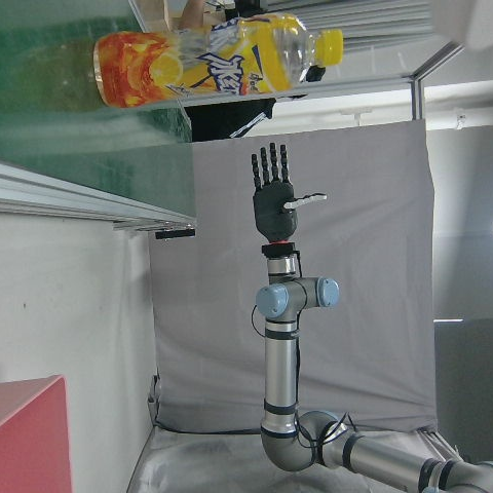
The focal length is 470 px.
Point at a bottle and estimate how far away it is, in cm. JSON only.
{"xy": [261, 53], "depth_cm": 41.5}
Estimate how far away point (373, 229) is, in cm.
154.6
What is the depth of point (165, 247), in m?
1.635
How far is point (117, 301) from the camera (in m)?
1.195
